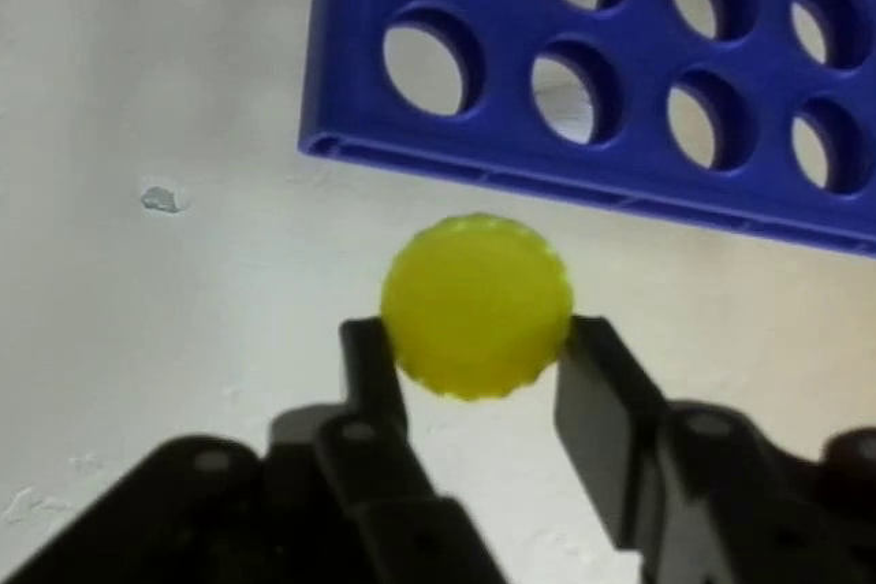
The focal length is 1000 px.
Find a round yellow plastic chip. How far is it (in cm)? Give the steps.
Location: (478, 293)
Opposite edges: (446, 219), (508, 393)
Span in the image = √((508 - 446)² + (393 - 219)²) = 185 px
Physical span ≈ 3.0 cm
Distance = focal length × physical span / span in the image = 1000 × 3.0 / 185 = 16.2 cm
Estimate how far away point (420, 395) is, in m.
0.379
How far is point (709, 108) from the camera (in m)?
0.240
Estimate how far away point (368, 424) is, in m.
0.126
